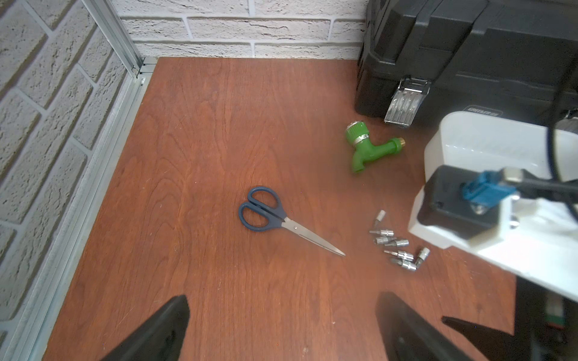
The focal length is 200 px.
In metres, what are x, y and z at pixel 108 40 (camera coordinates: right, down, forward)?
(-0.378, -0.291, 0.432)

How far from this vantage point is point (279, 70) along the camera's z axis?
0.465 m

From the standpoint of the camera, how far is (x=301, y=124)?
395 mm

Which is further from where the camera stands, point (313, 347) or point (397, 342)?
point (313, 347)

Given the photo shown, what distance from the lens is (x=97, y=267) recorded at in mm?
277

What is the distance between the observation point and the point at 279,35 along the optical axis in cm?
47.1

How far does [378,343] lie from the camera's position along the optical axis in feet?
0.816

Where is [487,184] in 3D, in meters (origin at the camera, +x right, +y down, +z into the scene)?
(0.138, 0.000, 0.138)

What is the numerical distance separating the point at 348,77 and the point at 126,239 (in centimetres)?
51.1

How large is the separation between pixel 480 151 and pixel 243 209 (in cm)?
43.6

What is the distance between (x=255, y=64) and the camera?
18.58 inches

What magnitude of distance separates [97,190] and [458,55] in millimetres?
606

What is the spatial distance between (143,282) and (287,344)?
202 mm

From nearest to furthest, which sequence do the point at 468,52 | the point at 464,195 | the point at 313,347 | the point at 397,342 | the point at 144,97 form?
the point at 397,342, the point at 464,195, the point at 313,347, the point at 468,52, the point at 144,97

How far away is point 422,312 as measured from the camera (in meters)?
0.265

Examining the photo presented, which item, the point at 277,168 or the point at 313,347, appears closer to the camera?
the point at 313,347

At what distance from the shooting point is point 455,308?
0.268 metres

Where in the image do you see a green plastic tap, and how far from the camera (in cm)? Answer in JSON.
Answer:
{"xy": [366, 146], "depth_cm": 34.7}
